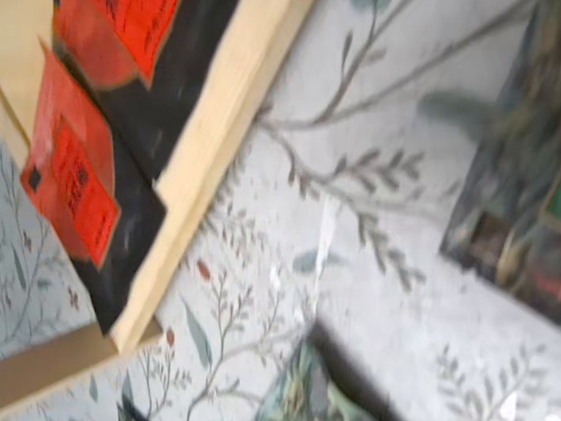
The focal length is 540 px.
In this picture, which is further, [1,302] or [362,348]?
[1,302]

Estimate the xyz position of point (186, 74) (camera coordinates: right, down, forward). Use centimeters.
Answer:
(-2.8, -3.6, 15.7)

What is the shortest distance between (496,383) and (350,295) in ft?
0.157

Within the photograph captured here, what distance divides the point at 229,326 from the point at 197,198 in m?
0.064

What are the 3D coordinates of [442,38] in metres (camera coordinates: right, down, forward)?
(0.038, -0.037, 0.128)

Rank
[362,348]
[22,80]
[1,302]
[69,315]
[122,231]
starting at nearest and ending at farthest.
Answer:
[362,348], [122,231], [22,80], [69,315], [1,302]

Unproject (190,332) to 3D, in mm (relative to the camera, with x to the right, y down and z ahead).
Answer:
(-41, 51, 236)

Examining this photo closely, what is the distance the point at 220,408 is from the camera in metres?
0.232

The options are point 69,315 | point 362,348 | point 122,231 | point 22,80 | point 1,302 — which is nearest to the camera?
point 362,348

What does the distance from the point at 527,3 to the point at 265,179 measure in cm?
9.3

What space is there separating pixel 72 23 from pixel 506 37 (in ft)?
0.474

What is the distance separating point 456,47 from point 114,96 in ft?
0.370

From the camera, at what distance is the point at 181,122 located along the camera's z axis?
164mm

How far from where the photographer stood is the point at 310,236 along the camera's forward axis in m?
0.171

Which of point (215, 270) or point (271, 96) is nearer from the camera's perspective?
point (271, 96)

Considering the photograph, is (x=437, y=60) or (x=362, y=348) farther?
(x=362, y=348)

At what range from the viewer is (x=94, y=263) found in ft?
0.741

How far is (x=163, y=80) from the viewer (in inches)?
6.44

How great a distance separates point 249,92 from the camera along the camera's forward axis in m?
0.144

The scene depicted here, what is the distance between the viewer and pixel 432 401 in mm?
151

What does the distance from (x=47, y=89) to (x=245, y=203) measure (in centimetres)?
9.8

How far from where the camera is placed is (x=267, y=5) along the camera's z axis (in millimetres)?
131

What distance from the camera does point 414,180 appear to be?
0.141 m
